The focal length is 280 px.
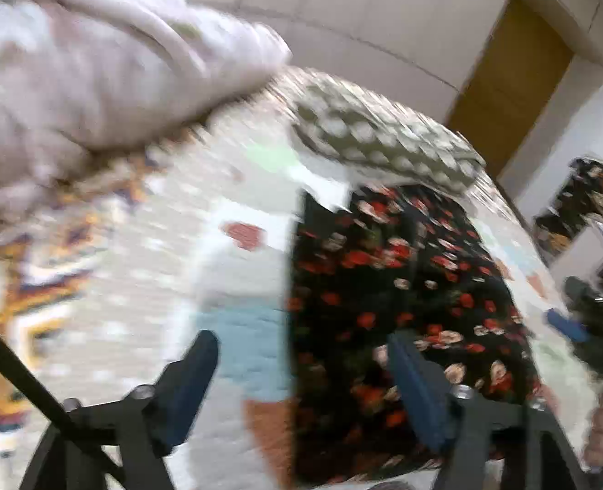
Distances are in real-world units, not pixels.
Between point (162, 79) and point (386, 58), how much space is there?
1.887 metres

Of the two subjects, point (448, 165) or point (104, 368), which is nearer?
point (104, 368)

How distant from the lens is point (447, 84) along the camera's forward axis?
1.660 meters

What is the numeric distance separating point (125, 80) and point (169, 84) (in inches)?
3.10

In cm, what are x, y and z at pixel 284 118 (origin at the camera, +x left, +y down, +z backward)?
(3.8, -27.9, -57.8)

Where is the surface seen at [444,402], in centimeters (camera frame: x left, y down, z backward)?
(-4.0, 4.3, -6.2)

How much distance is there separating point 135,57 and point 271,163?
26.1 cm

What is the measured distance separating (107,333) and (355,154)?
44.8 cm

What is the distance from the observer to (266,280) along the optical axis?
0.876 ft

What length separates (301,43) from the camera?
5.289 feet

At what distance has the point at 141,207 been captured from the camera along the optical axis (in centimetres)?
27.8

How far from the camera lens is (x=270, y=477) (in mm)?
145

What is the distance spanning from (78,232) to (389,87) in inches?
82.73

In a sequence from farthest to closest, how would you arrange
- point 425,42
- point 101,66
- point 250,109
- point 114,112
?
point 425,42 > point 250,109 > point 114,112 > point 101,66

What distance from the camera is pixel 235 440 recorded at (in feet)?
0.521

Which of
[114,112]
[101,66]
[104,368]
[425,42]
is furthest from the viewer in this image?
[425,42]

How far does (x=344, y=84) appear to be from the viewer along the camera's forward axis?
108.9cm

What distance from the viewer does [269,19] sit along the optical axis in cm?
149.4

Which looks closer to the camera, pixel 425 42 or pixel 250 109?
pixel 250 109

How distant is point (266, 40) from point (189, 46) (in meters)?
0.427

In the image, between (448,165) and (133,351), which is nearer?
(133,351)

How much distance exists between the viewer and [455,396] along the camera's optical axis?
0.063 m

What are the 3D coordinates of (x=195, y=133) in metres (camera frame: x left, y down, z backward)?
(0.184, -0.197, -0.440)
